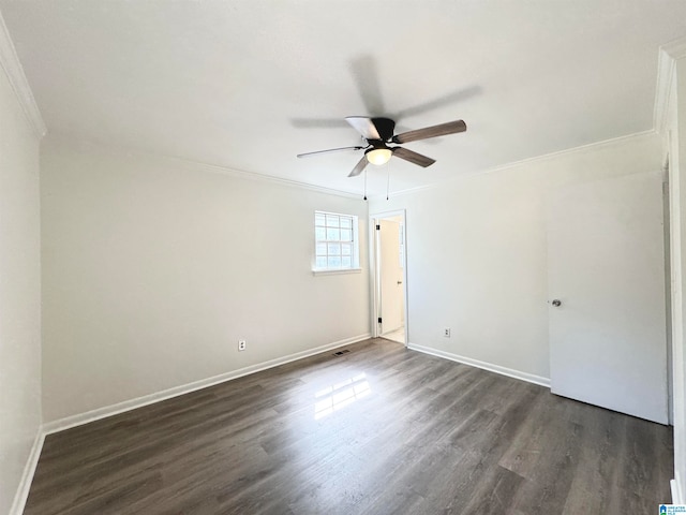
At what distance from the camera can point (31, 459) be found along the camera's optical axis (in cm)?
188

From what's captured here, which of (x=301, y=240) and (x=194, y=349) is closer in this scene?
(x=194, y=349)

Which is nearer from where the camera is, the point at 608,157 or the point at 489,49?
the point at 489,49

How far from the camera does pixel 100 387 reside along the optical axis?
248 cm

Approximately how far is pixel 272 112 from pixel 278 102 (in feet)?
0.45

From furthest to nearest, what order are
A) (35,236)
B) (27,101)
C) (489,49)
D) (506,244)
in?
(506,244) → (35,236) → (27,101) → (489,49)

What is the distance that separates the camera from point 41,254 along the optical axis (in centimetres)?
223

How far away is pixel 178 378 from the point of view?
2.89m

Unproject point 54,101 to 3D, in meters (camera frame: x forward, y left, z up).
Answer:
(1.82, 1.91, 1.03)

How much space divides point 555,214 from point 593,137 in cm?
72

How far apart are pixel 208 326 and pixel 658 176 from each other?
441 centimetres

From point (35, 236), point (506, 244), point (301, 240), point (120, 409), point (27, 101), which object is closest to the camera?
point (27, 101)

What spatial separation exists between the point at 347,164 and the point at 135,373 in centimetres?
301

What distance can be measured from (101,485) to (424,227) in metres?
4.04

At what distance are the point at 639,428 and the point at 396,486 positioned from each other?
2.12 metres

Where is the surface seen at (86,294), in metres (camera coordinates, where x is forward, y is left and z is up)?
(2.43, 2.26, -0.33)

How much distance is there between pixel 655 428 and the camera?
2201 mm

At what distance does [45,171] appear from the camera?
2.27 m

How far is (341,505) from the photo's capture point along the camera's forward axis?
1.56 metres

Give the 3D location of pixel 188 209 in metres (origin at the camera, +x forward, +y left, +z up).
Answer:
(2.97, 1.67, 0.51)

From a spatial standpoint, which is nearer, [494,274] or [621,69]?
[621,69]

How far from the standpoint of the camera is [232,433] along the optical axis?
2232 mm

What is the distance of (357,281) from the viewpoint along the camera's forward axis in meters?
4.66
